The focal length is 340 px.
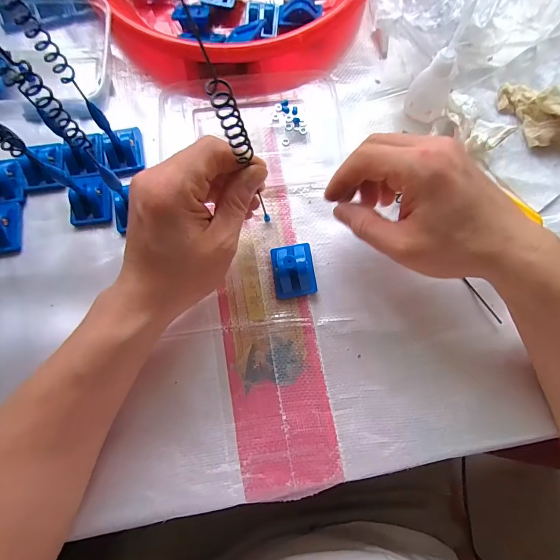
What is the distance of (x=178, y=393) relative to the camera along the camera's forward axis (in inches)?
10.41

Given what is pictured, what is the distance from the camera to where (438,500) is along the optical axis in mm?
422

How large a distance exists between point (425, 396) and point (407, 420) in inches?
0.91

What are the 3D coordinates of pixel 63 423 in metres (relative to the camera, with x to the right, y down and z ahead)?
(-0.128, 0.085, 0.207)

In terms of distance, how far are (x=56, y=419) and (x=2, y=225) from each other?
0.19m

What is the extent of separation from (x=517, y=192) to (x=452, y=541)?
0.41 m

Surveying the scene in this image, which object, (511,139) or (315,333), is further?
(511,139)

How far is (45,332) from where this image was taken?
280mm

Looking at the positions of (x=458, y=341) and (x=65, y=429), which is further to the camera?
(x=458, y=341)

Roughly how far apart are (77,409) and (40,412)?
19 mm

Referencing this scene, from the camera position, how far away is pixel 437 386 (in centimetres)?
26.3

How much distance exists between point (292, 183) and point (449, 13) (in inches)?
8.00

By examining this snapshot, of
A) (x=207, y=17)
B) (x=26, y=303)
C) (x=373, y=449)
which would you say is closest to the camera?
(x=373, y=449)

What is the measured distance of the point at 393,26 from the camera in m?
0.29

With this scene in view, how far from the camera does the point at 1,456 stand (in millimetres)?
201

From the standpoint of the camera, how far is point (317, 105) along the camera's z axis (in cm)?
32.3

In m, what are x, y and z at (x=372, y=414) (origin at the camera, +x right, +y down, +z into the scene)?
(0.072, 0.104, 0.258)

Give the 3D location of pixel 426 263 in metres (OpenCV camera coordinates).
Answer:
(0.092, -0.010, 0.209)

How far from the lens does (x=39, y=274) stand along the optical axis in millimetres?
301

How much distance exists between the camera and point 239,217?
8.89 inches

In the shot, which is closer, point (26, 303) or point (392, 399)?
point (392, 399)

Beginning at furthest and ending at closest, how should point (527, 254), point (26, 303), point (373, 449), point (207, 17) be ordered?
point (207, 17) → point (26, 303) → point (373, 449) → point (527, 254)

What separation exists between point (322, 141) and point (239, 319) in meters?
0.18
